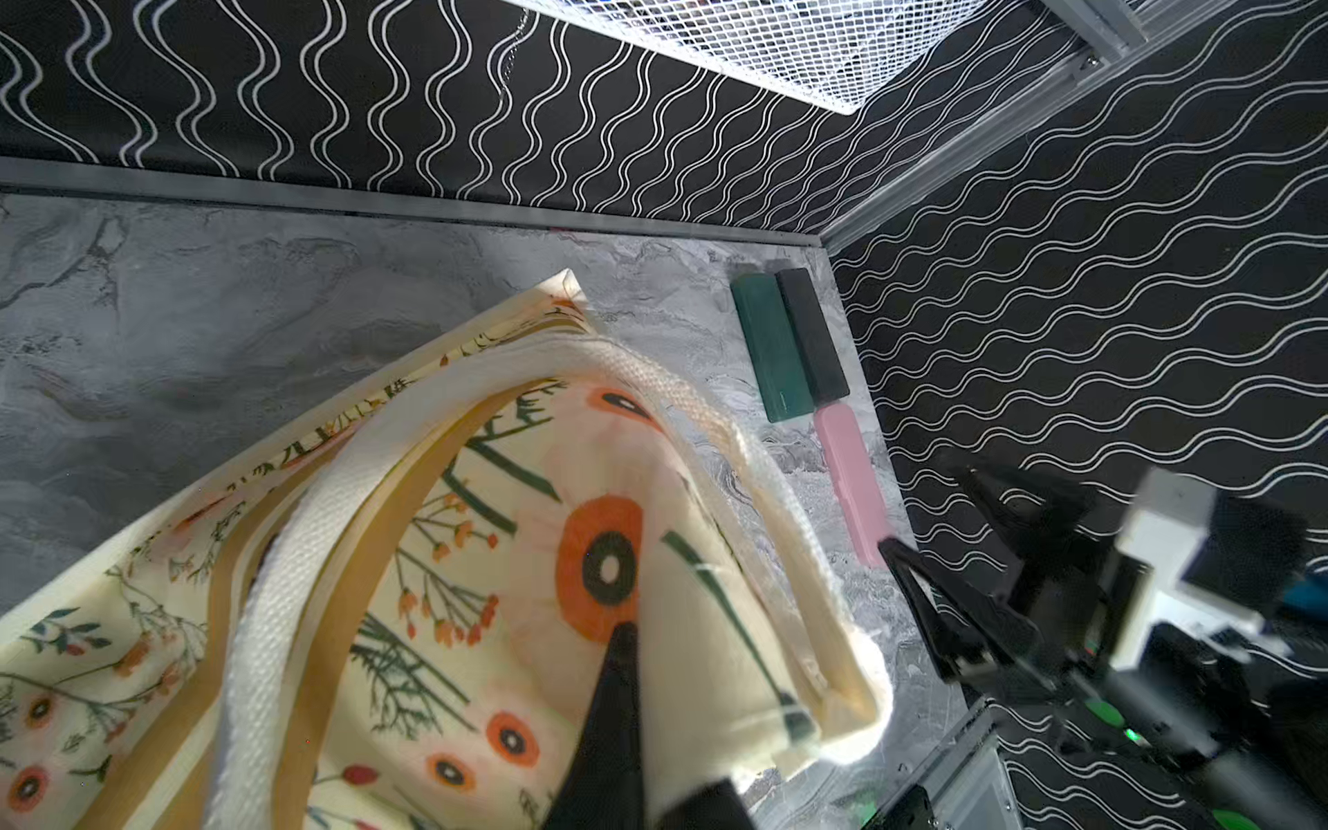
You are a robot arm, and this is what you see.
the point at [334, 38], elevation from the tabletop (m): 0.125
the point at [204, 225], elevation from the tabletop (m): 0.000
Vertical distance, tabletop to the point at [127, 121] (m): 0.023
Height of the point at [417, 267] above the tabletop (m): 0.000
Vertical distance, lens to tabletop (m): 0.438
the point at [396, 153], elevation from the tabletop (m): 0.031
